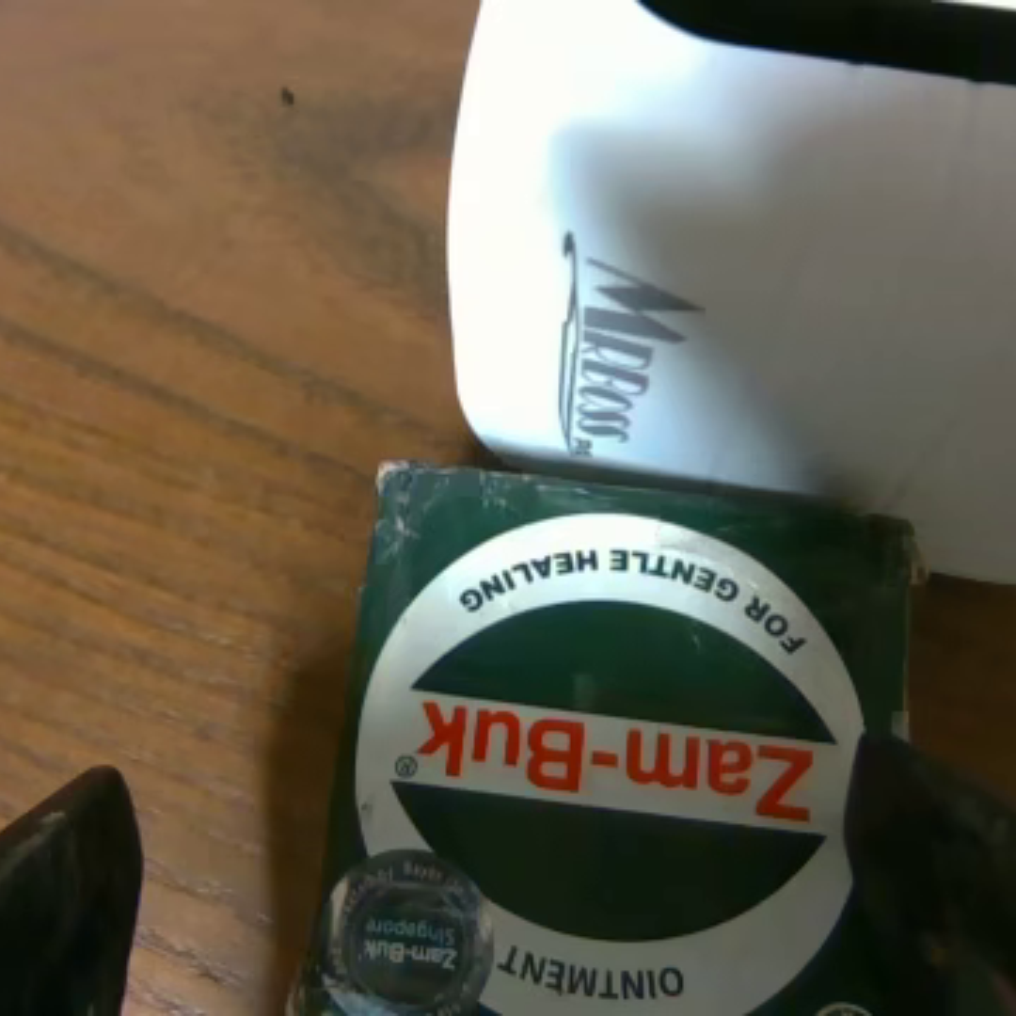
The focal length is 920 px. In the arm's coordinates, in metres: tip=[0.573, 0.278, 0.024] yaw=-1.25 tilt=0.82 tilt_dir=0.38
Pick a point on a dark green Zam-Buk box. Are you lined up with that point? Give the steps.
Dark green Zam-Buk box: pixel (633, 647)
Spot straight below the gripper: (469, 840)
Error right in the picture: about 0.018 m
Error up in the picture: about 0.019 m
Picture right, in the arm's axes = (cos(yaw), sin(yaw)) = (cos(-1.25), sin(-1.25)) = (0.315, -0.949)
Picture up, in the arm's axes = (-sin(yaw), cos(yaw)) = (0.949, 0.315)
Move = error right * picture right + error up * picture up = 0.018 * (0.315, -0.949) + 0.019 * (0.949, 0.315) = (0.024, -0.011) m
New position = tip + move = (0.573, 0.278) + (0.024, -0.011) = (0.597, 0.267) m
Length of the move = sqrt(0.024^2 + (-0.011)^2) = 0.026 m
Lined up (within 0.02 m)? 0.026 >= 0.02, so no
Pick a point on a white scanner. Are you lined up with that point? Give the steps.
White scanner: pixel (921, 258)
Spot straight below the gripper: (469, 840)
Error right in the picture: about 0.042 m
Error up in the picture: about 0.047 m
Picture right, in the arm's axes = (cos(yaw), sin(yaw)) = (cos(-1.25), sin(-1.25)) = (0.315, -0.949)
Picture up, in the arm's axes = (-sin(yaw), cos(yaw)) = (0.949, 0.315)
Move = error right * picture right + error up * picture up = 0.042 * (0.315, -0.949) + 0.047 * (0.949, 0.315) = (0.058, -0.025) m
New position = tip + move = (0.573, 0.278) + (0.058, -0.025) = (0.631, 0.253) m
Length of the move = sqrt(0.058^2 + (-0.025)^2) = 0.063 m
Lined up (within 0.02 m)? 0.063 >= 0.02, so no
